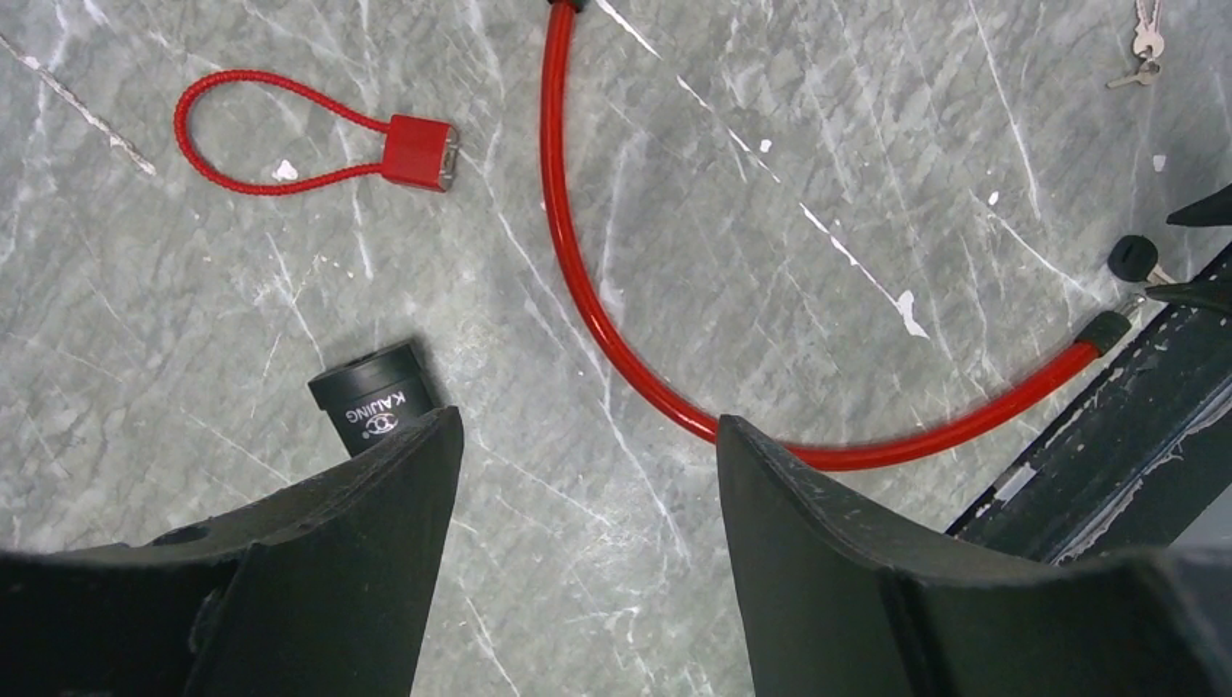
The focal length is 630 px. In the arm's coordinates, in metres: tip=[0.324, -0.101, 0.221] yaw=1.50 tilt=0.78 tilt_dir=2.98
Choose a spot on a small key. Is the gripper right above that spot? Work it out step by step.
Small key: pixel (1148, 73)
Going straight down, the gripper lands at: (572, 343)
Offset right in the picture ≈ 0.337 m
Offset up in the picture ≈ 0.159 m
Picture right, in the arm's axes = (cos(yaw), sin(yaw)) = (cos(1.50), sin(1.50)) = (0.071, 0.997)
Picture up, in the arm's axes = (-sin(yaw), cos(yaw)) = (-0.997, 0.071)
Move = offset right · picture right + offset up · picture up = 0.337 · (0.071, 0.997) + 0.159 · (-0.997, 0.071) = (-0.135, 0.347) m
Goal = tip + move = (0.324, -0.101) + (-0.135, 0.347) = (0.189, 0.246) m
Distance to move = √((-0.135)² + 0.347²) = 0.372 m
Lined up (within 0.02 m)? 0.372 ≥ 0.02, so no
